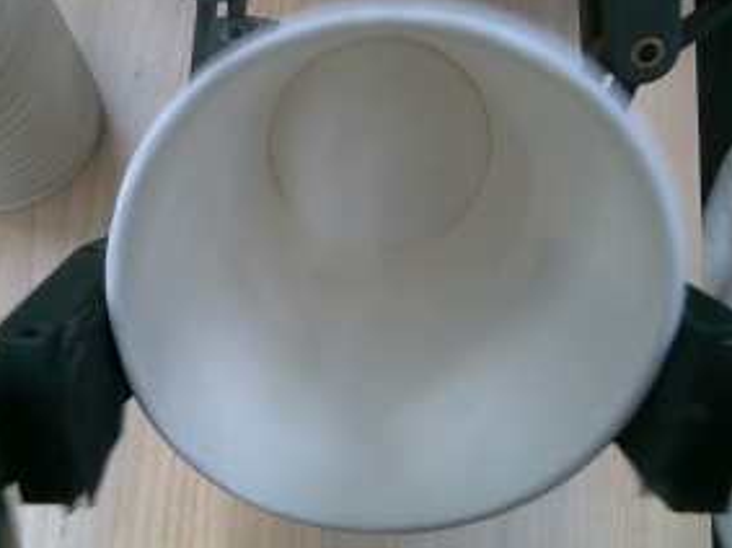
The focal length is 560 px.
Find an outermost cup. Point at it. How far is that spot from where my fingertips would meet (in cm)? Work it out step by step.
Where the fingertips would meet: pixel (340, 290), depth ≈ 11.2 cm
Outermost cup: pixel (397, 249), depth ≈ 12.3 cm
Forward = object depth - fingertip depth = 12.3 - 11.2 = 1.1 cm
Right of the fingertips ≈ 1.3 cm
Down from the fingertips ≈ -0.8 cm
Distance = √(forward² + right² + down²) = √(1.1² + 1.3² + (-0.8)²) = 1.9 cm
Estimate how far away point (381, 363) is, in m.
0.10
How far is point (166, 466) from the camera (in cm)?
18.4
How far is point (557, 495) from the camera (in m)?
0.19
